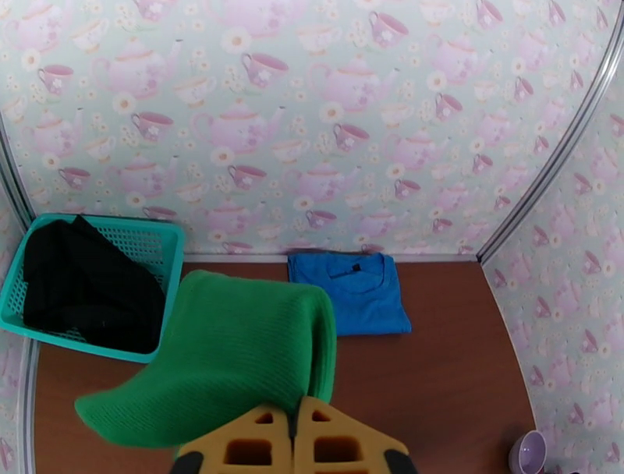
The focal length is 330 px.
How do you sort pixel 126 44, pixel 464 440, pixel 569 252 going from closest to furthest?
pixel 126 44 → pixel 464 440 → pixel 569 252

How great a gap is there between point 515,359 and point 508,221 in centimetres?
37.8

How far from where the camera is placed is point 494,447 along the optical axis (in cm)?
50.1

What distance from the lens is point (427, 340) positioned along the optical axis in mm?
652

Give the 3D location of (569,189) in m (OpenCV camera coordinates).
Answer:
(0.673, -0.139, 0.577)

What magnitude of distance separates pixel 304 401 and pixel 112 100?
19.17 inches

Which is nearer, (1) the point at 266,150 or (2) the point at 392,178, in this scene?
(1) the point at 266,150

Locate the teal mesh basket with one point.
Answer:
(148, 243)

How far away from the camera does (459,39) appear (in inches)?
15.22

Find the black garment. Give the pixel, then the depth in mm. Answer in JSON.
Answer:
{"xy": [78, 284], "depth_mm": 517}

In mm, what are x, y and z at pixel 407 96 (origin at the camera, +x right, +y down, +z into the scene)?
(179, -243, 471)

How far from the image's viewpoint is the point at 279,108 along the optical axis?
46.5 centimetres

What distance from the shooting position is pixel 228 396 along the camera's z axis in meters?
0.090

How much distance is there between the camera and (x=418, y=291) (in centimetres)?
73.2

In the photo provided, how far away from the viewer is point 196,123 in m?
0.458

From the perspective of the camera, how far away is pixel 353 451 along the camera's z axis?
6.8cm

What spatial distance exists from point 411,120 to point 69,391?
0.767 m

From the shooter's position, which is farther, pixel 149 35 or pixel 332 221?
pixel 332 221

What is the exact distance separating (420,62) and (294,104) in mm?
213
